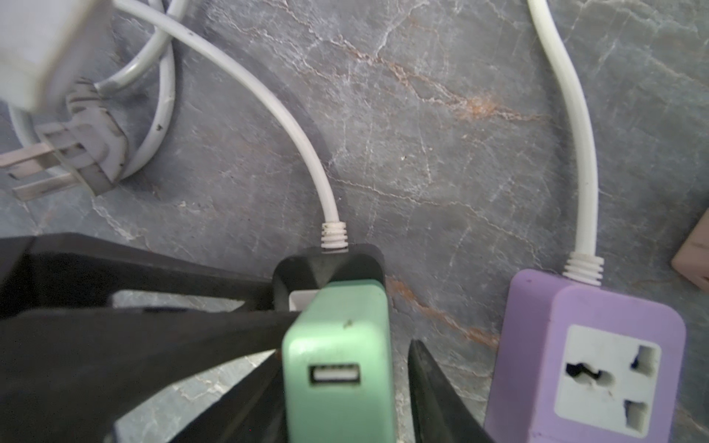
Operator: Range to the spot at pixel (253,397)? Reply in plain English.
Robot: The depth of the spot at pixel (253,397) is 2.6 inches.
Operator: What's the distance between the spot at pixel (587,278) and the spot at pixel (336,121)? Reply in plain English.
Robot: The direct distance between the spot at pixel (587,278) and the spot at pixel (336,121) works out to 5.5 inches.
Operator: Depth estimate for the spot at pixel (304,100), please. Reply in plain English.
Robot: The distance from the camera to the spot at pixel (304,100) is 5.6 inches.
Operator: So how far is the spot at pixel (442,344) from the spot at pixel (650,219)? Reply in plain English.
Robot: The spot at pixel (442,344) and the spot at pixel (650,219) are 4.7 inches apart.
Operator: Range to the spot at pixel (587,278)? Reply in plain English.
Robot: The spot at pixel (587,278) appears at a camera distance of 4.3 inches.
